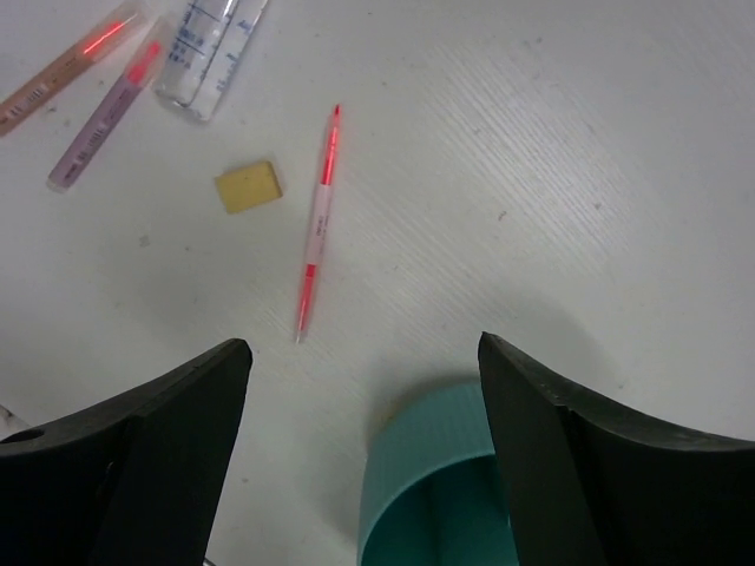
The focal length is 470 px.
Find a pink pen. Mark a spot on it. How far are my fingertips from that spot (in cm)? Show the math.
Where the fingertips would meet: at (363, 346), depth ≈ 14.9 cm
Pink pen: at (323, 193), depth ≈ 28.0 cm
Forward = object depth − fingertip depth = 28.0 − 14.9 = 13.1 cm
Right of the fingertips ≈ -2.8 cm
Down from the fingertips ≈ -7.5 cm
Distance = √(forward² + right² + down²) = √(13.1² + (-2.8)² + (-7.5)²) = 15.4 cm
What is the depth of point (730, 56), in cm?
26.2
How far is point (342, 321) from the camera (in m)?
0.301
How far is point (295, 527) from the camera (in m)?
0.341
